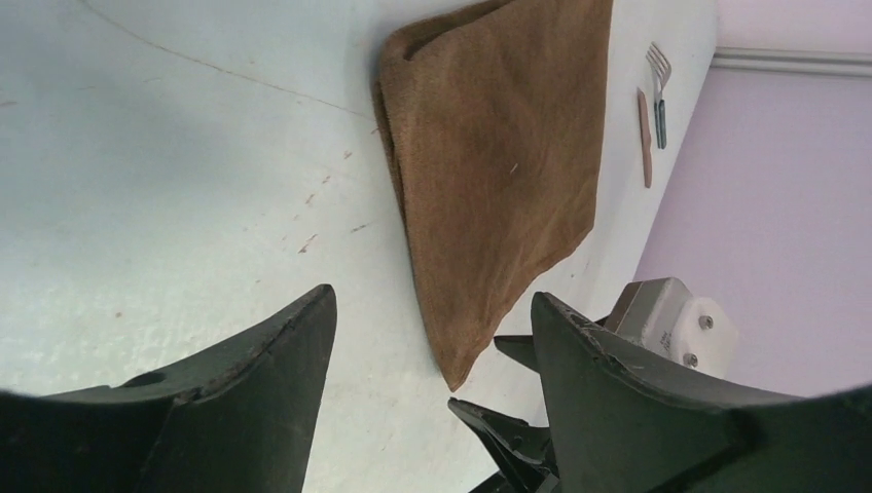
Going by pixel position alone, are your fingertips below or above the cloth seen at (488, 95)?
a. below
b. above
a
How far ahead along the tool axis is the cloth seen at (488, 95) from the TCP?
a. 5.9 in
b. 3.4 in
a
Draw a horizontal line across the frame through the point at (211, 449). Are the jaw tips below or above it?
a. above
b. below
a
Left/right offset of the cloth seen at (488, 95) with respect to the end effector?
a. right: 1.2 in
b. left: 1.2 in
a
